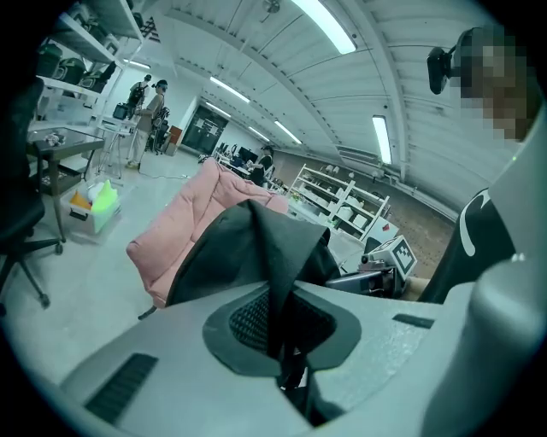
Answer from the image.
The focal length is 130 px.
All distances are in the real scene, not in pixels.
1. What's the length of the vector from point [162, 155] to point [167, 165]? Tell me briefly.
Looks like 1.0 m.
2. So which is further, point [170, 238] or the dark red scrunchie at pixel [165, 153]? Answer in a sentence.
I'd need a view that shows the dark red scrunchie, and this one doesn't.
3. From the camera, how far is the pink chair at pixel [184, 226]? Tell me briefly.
The pink chair at pixel [184, 226] sits about 0.6 m away.
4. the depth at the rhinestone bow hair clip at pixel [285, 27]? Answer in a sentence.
This image doesn't seem to have a rhinestone bow hair clip in it.
